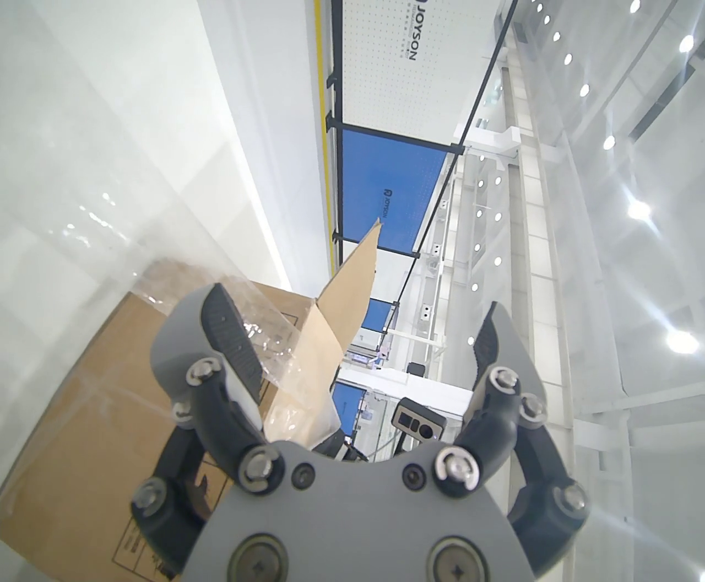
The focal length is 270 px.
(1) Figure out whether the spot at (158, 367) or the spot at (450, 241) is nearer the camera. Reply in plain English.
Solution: Of the spot at (158, 367) and the spot at (450, 241), the one nearer the lens is the spot at (158, 367).
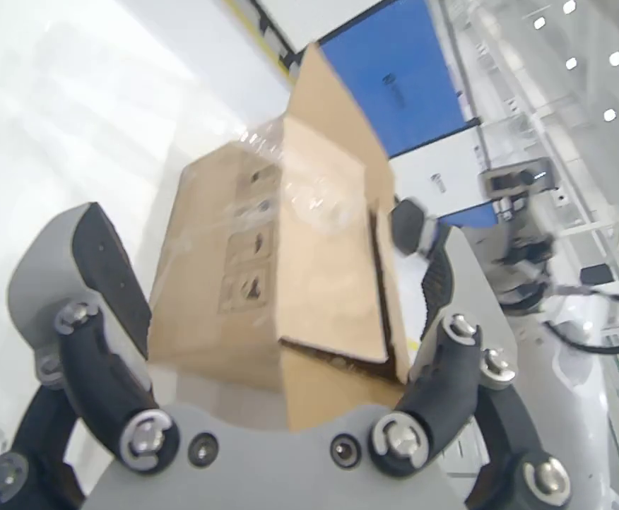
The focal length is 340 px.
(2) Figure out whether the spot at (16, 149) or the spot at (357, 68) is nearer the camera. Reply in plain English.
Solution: Of the spot at (16, 149) and the spot at (357, 68), the one nearer the lens is the spot at (16, 149).
